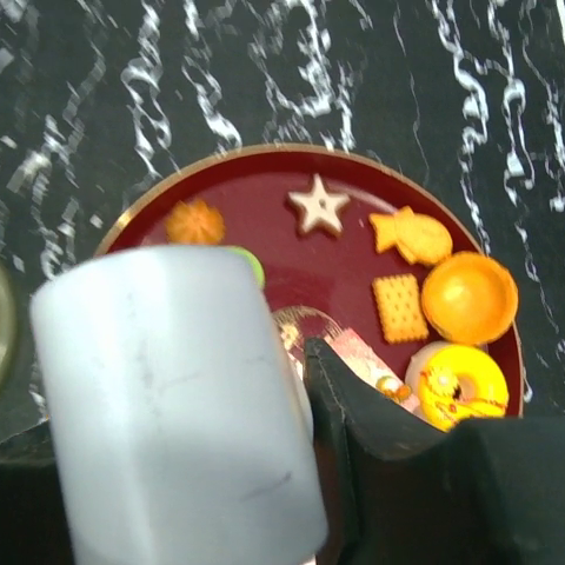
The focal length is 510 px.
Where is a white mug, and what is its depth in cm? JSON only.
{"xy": [186, 464], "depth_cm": 7.6}
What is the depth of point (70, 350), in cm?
8.4
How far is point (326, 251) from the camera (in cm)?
37.9
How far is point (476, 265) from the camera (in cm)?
35.5
